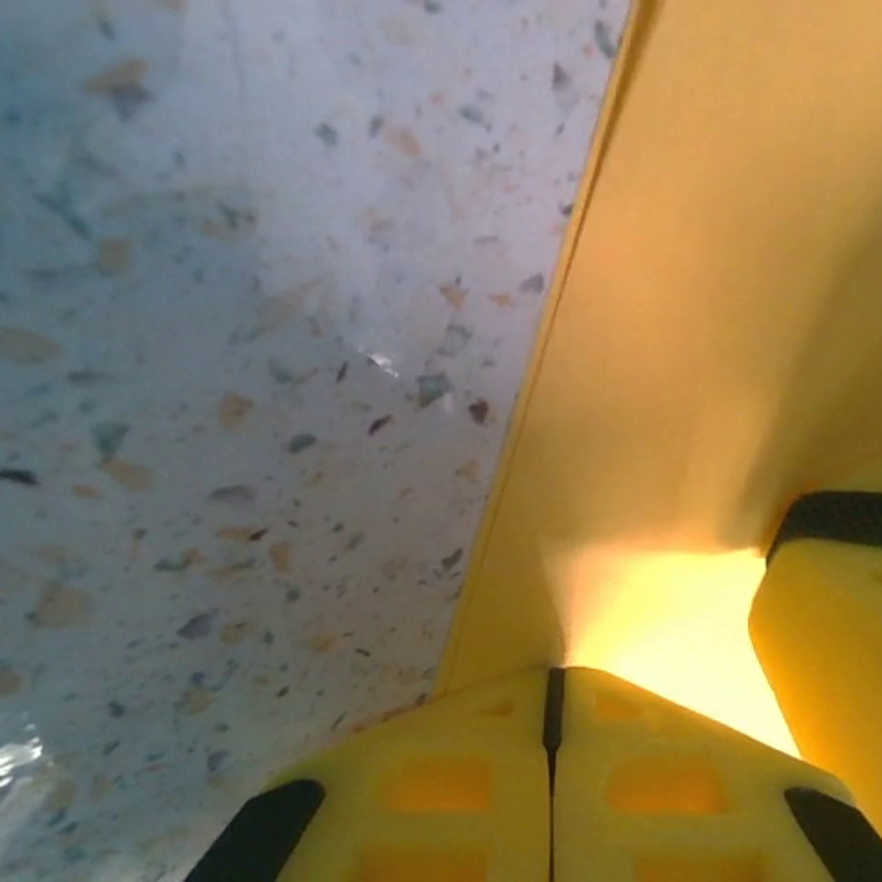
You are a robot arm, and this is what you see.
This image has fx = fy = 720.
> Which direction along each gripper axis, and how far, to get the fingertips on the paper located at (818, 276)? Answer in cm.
2.8 to the right, 5.4 up, 0.8 forward
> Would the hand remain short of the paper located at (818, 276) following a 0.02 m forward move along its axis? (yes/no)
no
